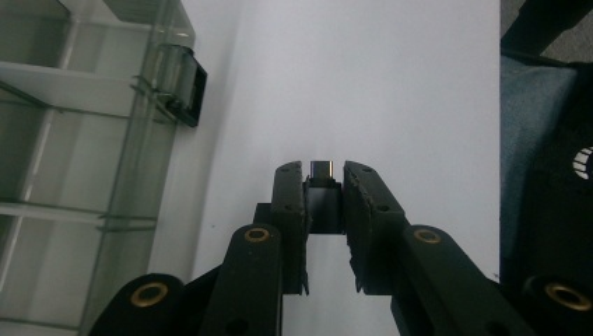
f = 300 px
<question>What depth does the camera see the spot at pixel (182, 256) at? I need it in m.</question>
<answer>The camera is 0.131 m from the spot at pixel (182, 256).</answer>
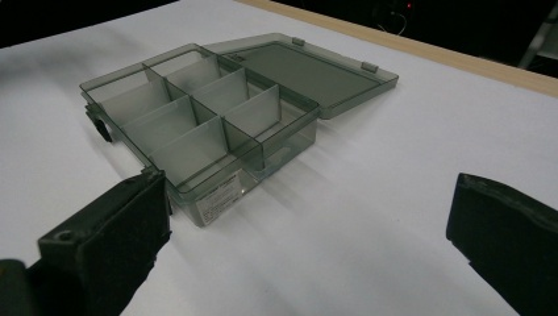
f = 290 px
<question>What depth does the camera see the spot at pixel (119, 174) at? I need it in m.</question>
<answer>The camera is 0.243 m from the spot at pixel (119, 174).</answer>
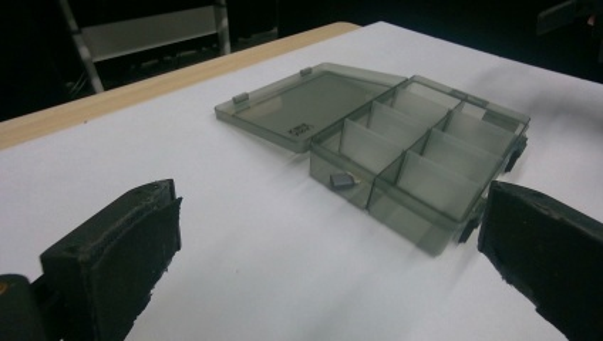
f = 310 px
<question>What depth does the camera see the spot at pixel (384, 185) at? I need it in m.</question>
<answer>The camera is 0.219 m from the spot at pixel (384, 185).</answer>
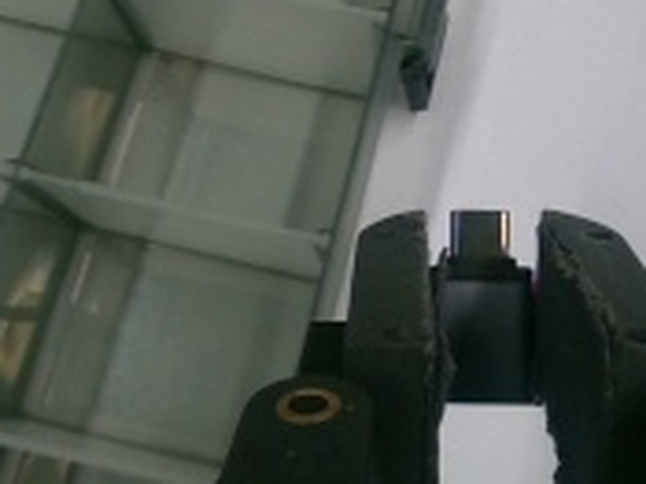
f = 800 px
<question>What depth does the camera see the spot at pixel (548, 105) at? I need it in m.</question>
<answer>The camera is 0.197 m from the spot at pixel (548, 105).</answer>
